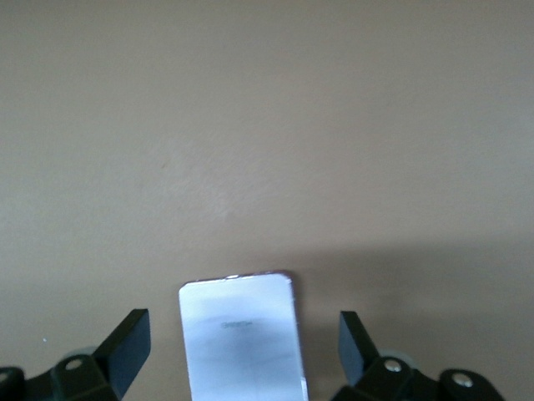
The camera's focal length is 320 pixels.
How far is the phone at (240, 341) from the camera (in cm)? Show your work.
Physical size ~ 7.5 cm
Edge pixels: (185, 349), (297, 334)
Size in the image = sqrt((297 - 185)**2 + (349 - 334)**2) = 113 px
Depth = focal length * physical size / size in the image = 320 * 7.5 / 113 = 21.2 cm
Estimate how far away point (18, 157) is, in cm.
24.7
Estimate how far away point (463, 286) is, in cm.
20.8
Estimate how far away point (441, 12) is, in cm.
22.1
